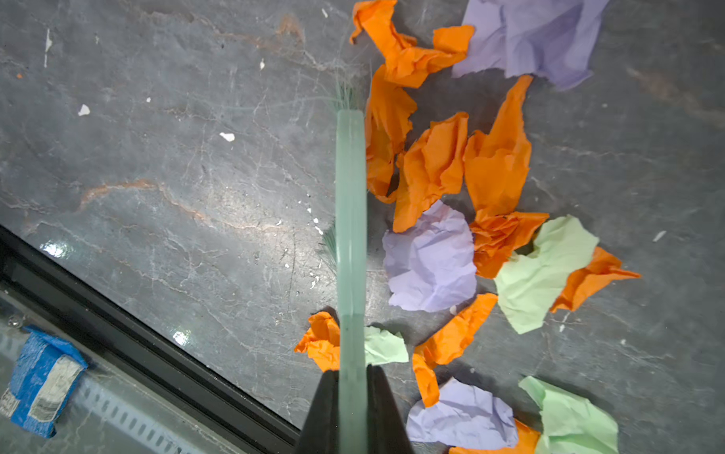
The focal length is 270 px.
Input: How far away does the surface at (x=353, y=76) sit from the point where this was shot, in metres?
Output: About 0.184 m.
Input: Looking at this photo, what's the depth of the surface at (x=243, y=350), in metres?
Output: About 0.243 m.
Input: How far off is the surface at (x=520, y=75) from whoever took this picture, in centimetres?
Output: About 17.8 cm.
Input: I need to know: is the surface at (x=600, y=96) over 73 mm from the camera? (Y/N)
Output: Y.
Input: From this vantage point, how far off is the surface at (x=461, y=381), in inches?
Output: About 9.5 in.
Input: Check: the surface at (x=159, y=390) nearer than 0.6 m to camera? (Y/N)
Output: Y.
